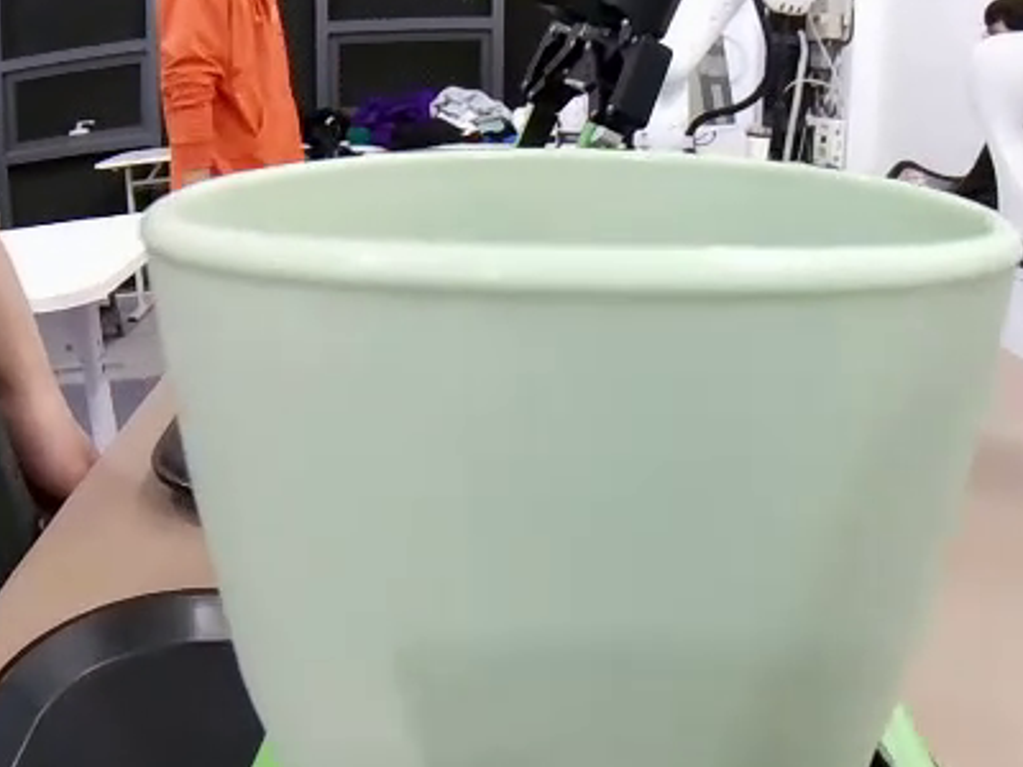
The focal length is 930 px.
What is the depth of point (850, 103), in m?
4.294
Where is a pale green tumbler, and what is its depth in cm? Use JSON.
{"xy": [581, 443], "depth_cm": 5.7}
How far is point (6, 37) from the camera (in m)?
3.608
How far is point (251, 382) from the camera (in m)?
0.061
